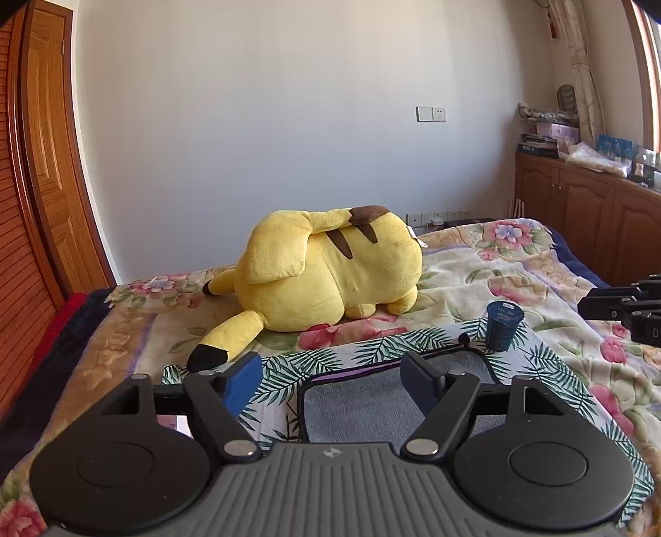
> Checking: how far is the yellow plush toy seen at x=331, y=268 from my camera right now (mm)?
~575mm
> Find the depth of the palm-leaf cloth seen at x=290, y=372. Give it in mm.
~464mm
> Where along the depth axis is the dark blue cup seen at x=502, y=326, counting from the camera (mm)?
~422mm
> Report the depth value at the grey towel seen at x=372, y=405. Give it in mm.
~378mm
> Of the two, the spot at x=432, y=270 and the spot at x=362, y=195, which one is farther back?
The spot at x=362, y=195
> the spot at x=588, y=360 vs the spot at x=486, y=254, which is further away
The spot at x=486, y=254
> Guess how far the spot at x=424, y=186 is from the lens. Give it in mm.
~1557mm
